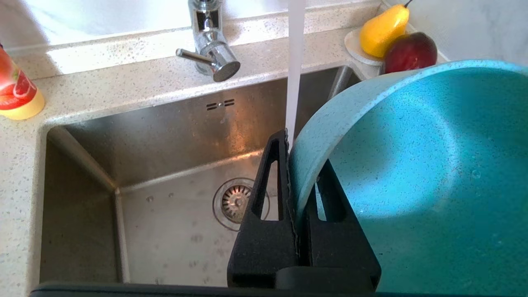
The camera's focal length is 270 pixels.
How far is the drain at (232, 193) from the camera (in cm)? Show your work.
True span: about 10.4 cm
Edge pixels: (222, 224), (239, 177)
Span in the image = sqrt((239 - 222)^2 + (224 - 177)^2) = 50 px
Depth = focal length * true span / span in the image = 270 * 10.4 / 50 = 56.2 cm
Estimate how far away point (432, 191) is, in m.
0.183
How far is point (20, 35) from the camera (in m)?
0.374
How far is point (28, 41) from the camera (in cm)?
38.1
